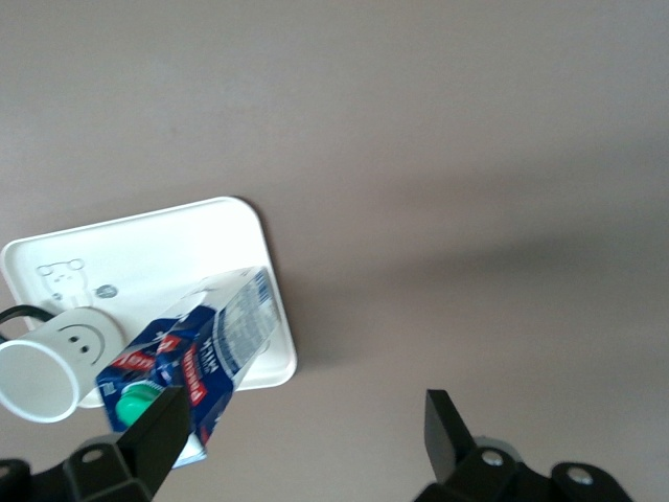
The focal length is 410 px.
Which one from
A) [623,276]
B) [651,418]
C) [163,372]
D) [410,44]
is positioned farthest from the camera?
[651,418]

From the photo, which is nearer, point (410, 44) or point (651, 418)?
point (410, 44)

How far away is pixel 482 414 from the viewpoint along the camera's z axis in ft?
1.490

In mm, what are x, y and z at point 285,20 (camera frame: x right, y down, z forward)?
(-46, -207, 358)

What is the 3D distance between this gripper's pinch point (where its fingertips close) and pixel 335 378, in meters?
0.309

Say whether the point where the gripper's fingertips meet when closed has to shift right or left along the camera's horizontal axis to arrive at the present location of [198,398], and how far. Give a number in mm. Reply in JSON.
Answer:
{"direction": "left", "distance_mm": 88}

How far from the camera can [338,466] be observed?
499 millimetres

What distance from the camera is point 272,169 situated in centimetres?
39.9

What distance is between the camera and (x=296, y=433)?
49.1 centimetres

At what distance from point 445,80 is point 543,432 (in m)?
0.393

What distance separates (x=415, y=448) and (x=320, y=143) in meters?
0.365

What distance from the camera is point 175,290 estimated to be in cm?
45.0

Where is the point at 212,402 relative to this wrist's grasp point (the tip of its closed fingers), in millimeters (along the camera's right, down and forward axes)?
(-83, 53, 141)

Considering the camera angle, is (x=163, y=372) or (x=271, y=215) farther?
(x=271, y=215)

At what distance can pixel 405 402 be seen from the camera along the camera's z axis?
46.0 cm

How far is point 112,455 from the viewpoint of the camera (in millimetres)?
107

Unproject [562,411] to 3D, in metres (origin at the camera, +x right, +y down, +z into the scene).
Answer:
(0.249, 0.175, 0.442)

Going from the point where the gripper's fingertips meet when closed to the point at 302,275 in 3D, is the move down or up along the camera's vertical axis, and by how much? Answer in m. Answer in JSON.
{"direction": "up", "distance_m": 0.036}

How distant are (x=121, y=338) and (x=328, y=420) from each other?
0.263 metres

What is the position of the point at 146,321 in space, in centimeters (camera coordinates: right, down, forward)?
(-22.1, 8.0, 46.8)

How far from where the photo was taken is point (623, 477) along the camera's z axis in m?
0.458

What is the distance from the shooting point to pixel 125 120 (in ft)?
1.315

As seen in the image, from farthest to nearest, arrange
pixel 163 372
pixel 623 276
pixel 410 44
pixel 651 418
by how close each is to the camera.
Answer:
1. pixel 651 418
2. pixel 623 276
3. pixel 410 44
4. pixel 163 372

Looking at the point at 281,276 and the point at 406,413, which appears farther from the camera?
the point at 406,413

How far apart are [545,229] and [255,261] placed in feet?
0.951

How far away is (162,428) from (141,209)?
0.350m

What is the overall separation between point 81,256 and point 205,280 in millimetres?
158
